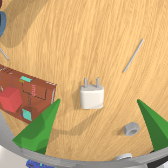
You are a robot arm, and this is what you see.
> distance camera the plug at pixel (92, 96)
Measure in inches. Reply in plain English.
Seen from the camera, the plug at pixel (92, 96) lies at a depth of 5.6in.
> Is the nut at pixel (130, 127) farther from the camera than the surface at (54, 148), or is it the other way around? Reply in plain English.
Of the nut at pixel (130, 127) and the surface at (54, 148), the camera is farther from the surface at (54, 148).
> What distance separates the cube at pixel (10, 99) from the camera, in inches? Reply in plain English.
The cube at pixel (10, 99) appears at a camera distance of 4.9in.
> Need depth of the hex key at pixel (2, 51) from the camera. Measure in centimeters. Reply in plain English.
The hex key at pixel (2, 51) sits 13.3cm from the camera.
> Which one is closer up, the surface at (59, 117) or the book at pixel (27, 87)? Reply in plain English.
For the surface at (59, 117) versus the book at pixel (27, 87), closer to the camera is the book at pixel (27, 87).
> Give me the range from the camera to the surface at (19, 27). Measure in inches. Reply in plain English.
Relative to the camera, the surface at (19, 27) sits at a depth of 4.6in.
